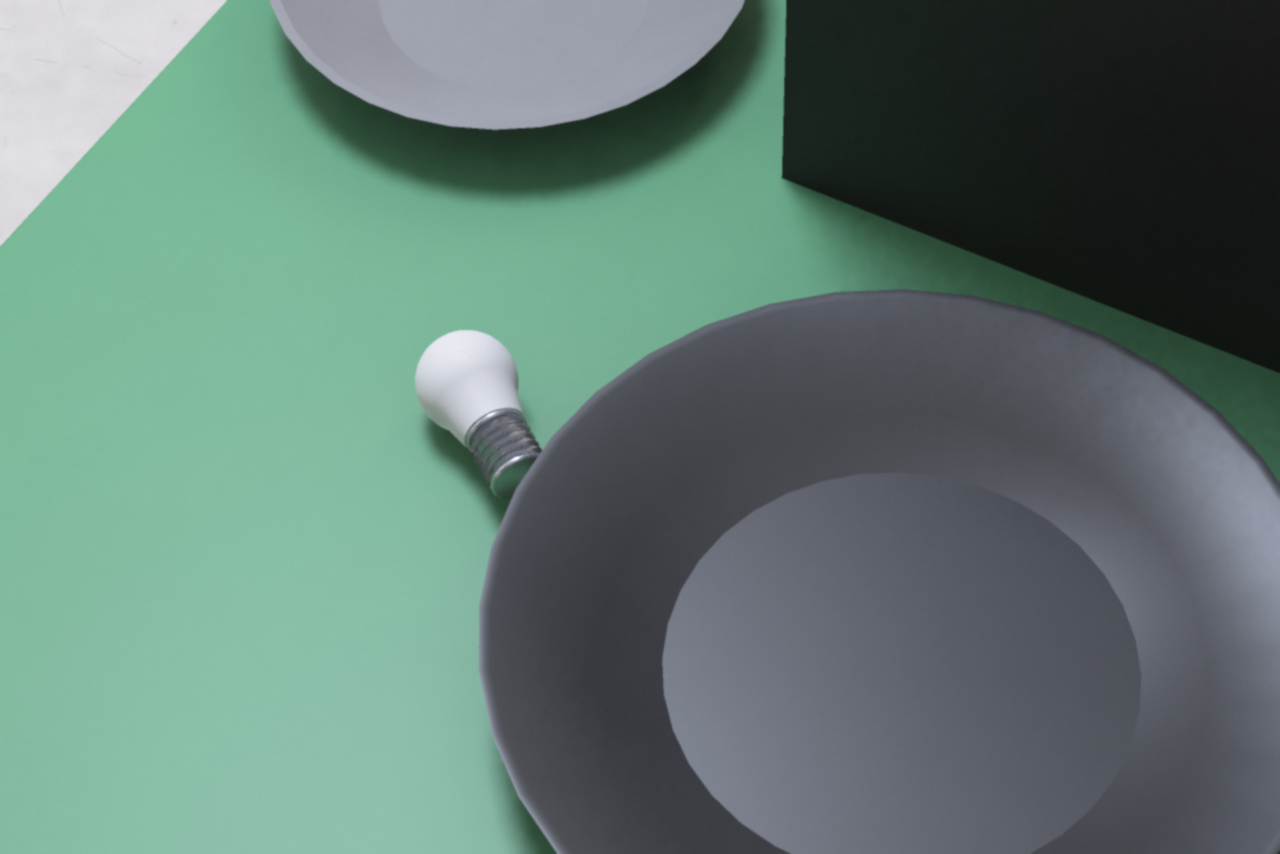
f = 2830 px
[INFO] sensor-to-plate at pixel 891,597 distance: 712 millimetres
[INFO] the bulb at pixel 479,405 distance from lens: 728 millimetres
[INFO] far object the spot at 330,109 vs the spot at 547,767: The spot at 330,109
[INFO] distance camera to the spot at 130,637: 715 millimetres
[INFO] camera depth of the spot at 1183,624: 700 millimetres
